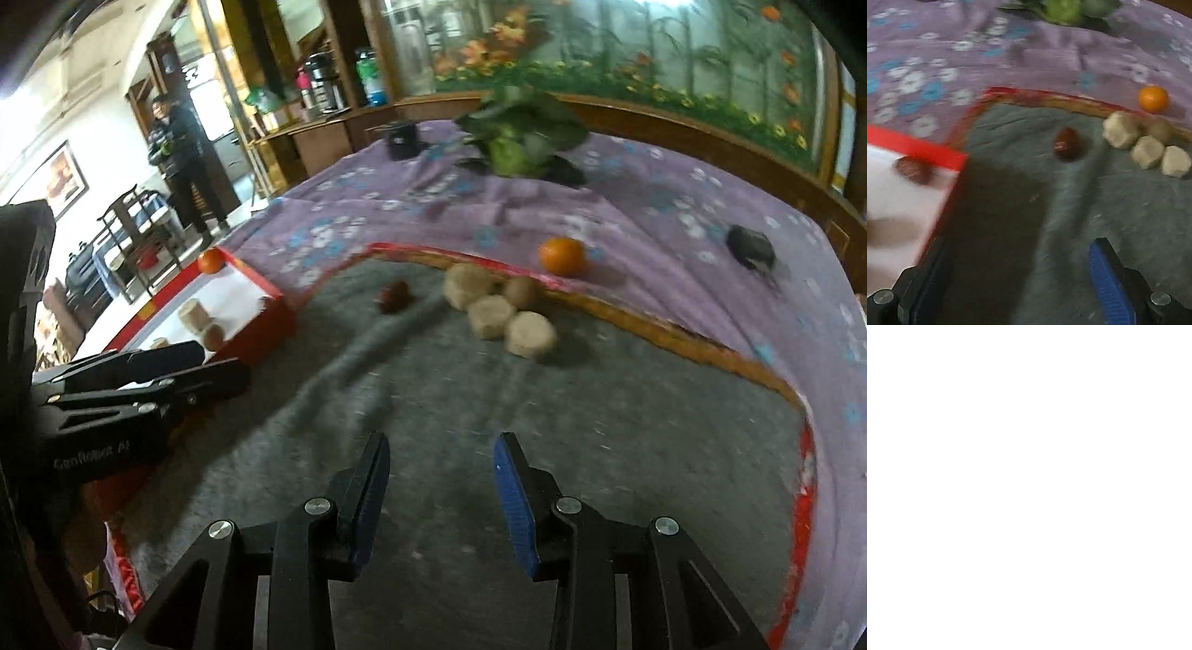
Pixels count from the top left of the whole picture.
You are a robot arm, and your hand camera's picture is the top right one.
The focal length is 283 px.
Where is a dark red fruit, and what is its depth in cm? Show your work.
Position in the image: (1067, 146)
Opposite edges: (1057, 135), (1080, 157)
Size in the image = √((1080 - 1057)² + (157 - 135)²) = 32 px
True size ≈ 2.5 cm
Distance = focal length · true size / size in the image = 283 · 2.5 / 32 = 22.1 cm
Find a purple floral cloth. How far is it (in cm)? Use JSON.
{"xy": [932, 69], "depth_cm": 27.4}
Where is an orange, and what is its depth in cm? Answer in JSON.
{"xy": [1153, 100], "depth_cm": 25.4}
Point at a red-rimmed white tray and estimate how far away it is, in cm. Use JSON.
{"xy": [932, 149], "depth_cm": 17.6}
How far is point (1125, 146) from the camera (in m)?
0.225
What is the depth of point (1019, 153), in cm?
21.5
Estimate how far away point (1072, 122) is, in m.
0.237
